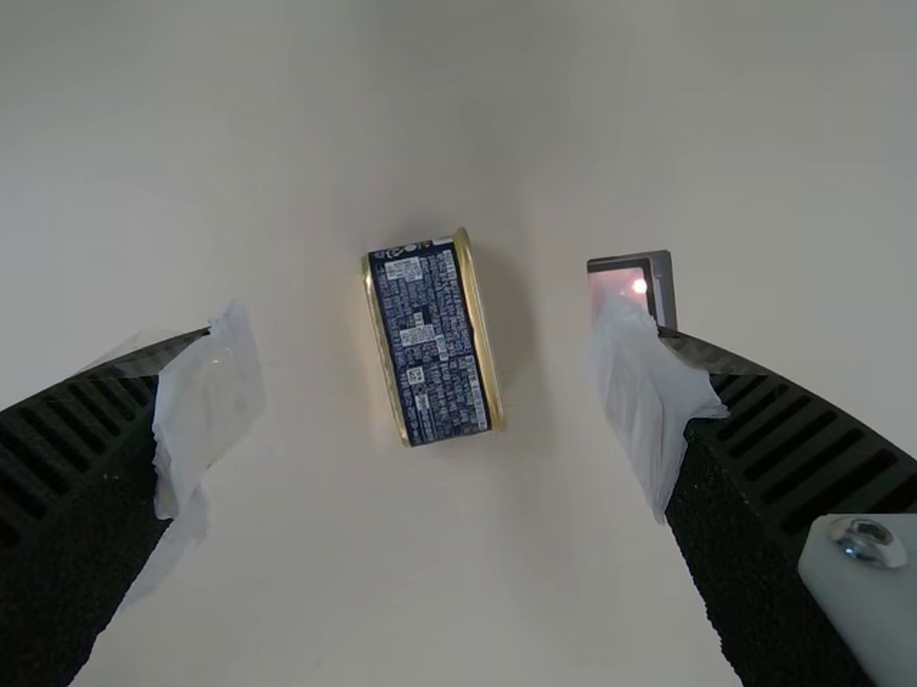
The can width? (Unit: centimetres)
4.9 centimetres
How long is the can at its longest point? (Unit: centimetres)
9.0 centimetres
